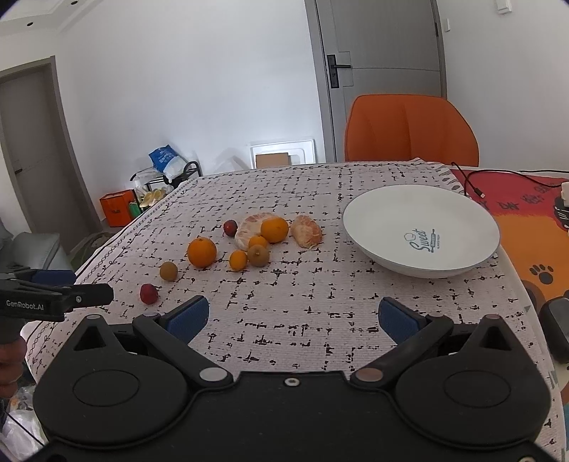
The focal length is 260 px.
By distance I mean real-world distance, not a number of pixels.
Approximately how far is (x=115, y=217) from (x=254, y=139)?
1650mm

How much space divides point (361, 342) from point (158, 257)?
1.061 feet

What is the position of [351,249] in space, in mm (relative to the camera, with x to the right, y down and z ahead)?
(75, 19, 332)

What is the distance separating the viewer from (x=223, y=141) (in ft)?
6.20

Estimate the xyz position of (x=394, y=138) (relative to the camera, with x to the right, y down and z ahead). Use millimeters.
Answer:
(341, -319, 799)

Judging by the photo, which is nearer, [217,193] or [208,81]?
[217,193]

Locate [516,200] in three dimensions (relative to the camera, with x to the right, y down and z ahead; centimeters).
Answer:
(44.7, -6.8, 38.5)

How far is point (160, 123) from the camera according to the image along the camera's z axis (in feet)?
6.13

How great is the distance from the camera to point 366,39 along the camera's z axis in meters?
1.33

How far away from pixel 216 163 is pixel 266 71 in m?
0.82

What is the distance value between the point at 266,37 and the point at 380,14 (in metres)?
0.79

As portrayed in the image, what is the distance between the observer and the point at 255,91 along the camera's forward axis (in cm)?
165.6

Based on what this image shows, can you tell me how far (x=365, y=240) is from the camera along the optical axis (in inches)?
12.47

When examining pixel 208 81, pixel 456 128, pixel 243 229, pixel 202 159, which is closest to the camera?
pixel 243 229

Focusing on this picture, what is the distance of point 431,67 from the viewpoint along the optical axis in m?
1.33

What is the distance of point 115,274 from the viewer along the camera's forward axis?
1.148 feet

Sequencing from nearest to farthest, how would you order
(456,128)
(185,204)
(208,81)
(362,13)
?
1. (185,204)
2. (456,128)
3. (362,13)
4. (208,81)

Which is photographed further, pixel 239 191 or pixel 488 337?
pixel 239 191

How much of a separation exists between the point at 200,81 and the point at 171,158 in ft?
2.11

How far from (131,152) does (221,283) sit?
2366mm

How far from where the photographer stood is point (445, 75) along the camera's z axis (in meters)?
1.32

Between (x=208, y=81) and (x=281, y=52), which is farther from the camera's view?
(x=208, y=81)

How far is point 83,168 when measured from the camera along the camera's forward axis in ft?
6.73
